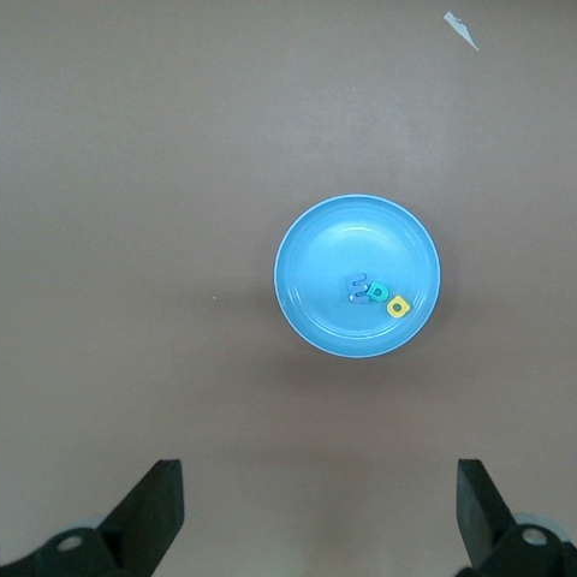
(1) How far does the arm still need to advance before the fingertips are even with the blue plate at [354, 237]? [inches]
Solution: around 16.1 inches
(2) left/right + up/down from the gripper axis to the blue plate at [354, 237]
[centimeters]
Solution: right by 1.3 centimeters / up by 9.5 centimeters
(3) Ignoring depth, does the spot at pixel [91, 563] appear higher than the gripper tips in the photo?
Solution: no
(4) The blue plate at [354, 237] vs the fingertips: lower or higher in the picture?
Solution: higher
